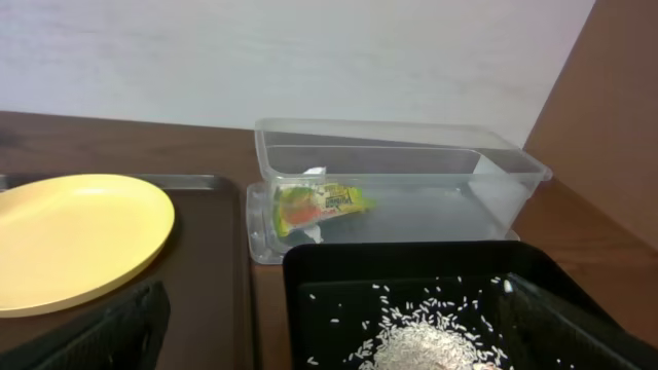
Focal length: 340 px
[INFO] approach-axis distance from the gripper tips to the black tray at pixel (332, 271): 17.9 cm.
[INFO] remaining stroke from the fingertips to the yellow plate at pixel (87, 222): 21.5 cm.
[INFO] the black tray at pixel (332, 271) side-to-side offset from the gripper axis: 0.5 cm to the right.
